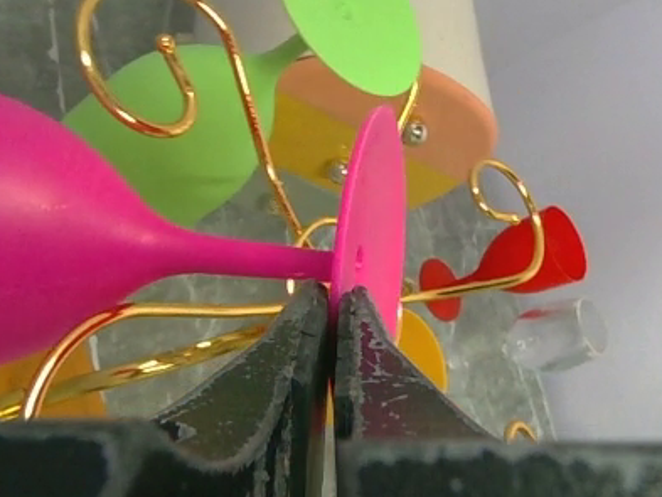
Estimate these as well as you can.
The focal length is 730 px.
**What's the range from the camera to the spot at (462, 250)? Round it.**
roughly 0.90 m

**How far is the spot at (462, 250) away from the spot at (31, 147)? Round it.**
roughly 0.79 m

**Give the 3D distance separating the spot at (133, 171) and the spot at (613, 196). Round it.**
roughly 0.76 m

**Can you tell how far the spot at (63, 26) is from the camera? Round it.**
roughly 0.59 m

